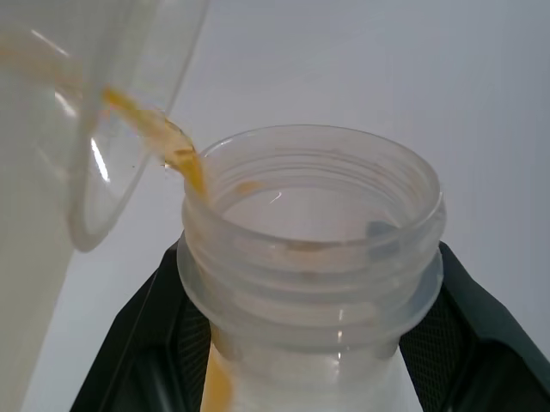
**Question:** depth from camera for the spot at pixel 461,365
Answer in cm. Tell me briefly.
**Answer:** The spot at pixel 461,365 lies at roughly 6.2 cm from the camera.

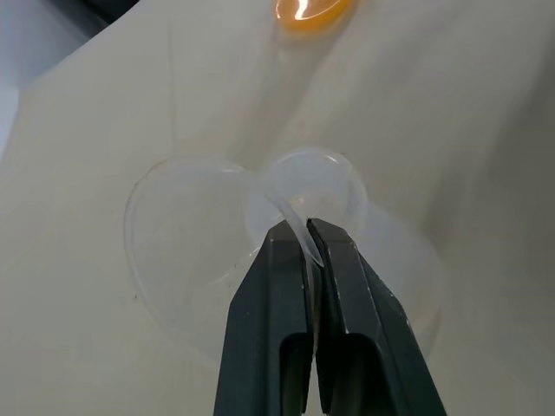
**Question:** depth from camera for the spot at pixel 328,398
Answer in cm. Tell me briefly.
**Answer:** The spot at pixel 328,398 lies at roughly 6.8 cm from the camera.

